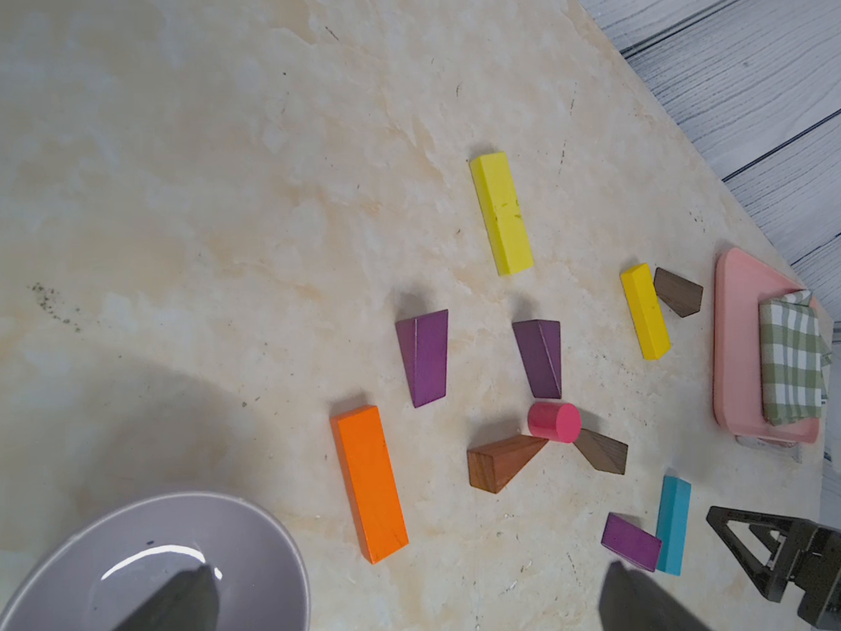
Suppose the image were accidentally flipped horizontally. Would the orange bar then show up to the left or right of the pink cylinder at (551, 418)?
right
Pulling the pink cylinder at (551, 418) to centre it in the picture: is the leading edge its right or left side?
left
